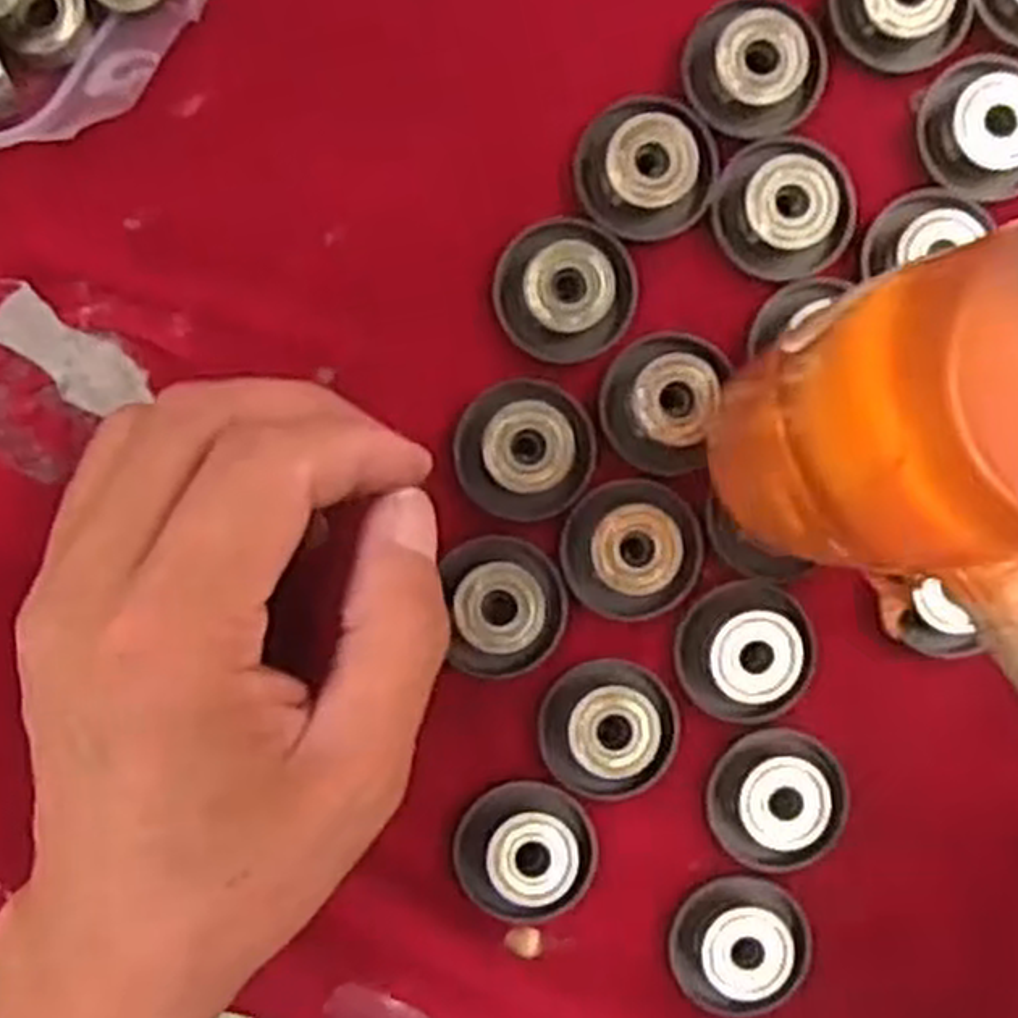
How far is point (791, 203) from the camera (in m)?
0.29
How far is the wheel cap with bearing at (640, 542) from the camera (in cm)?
29.0
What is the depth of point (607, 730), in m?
0.29
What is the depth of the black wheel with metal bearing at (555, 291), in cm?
29.2
